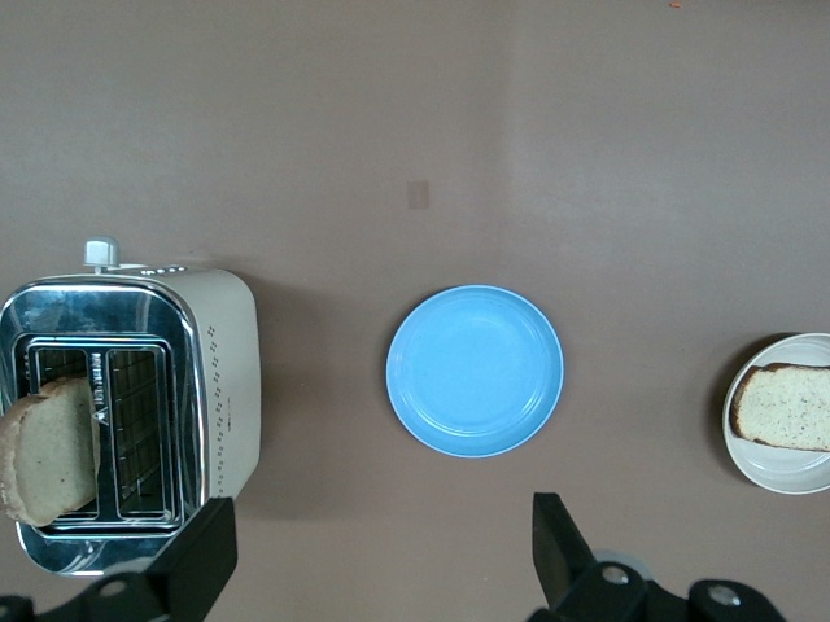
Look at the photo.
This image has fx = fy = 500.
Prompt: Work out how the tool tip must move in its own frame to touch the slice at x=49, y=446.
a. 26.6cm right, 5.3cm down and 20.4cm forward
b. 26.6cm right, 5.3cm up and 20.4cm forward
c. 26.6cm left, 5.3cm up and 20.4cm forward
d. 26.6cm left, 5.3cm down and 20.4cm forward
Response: d.

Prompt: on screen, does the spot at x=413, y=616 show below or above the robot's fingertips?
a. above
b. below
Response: b.

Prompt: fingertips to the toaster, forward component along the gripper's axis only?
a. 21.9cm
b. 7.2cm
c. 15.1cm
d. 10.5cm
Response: a.

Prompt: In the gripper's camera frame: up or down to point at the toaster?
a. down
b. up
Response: b.

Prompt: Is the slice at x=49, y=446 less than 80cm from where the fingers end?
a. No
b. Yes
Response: b.

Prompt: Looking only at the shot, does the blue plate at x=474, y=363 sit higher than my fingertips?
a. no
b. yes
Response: b.

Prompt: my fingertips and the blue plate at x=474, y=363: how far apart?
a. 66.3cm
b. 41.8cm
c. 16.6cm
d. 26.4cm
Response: b.

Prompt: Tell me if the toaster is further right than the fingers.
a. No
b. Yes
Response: a.

